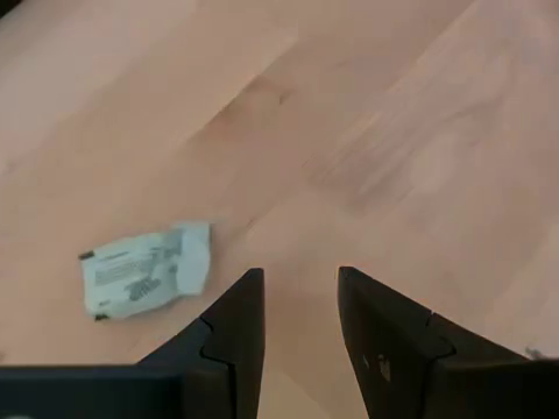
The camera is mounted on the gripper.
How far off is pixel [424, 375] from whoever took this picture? 2.4 inches
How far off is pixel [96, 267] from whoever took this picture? 6.0 inches
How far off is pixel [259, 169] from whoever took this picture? 6.4 inches
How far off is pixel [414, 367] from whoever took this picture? 2.5 inches
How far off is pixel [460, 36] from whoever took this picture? 7.2 inches
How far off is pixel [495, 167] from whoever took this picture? 6.6 inches
